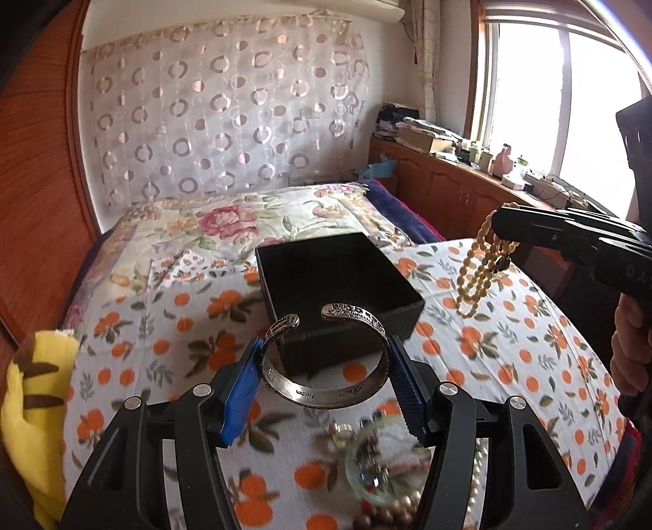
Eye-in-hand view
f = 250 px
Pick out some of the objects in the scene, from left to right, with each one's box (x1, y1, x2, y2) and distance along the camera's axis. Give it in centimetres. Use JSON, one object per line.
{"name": "floral blanket", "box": [64, 183, 414, 329], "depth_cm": 94.8}
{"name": "black open box", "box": [256, 233, 424, 377], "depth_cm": 28.8}
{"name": "blue plastic bag", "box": [356, 153, 397, 180], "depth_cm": 176.8}
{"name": "cardboard box", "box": [399, 128, 453, 153], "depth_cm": 148.0}
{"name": "pink bottle", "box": [492, 144, 514, 178], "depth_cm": 114.6}

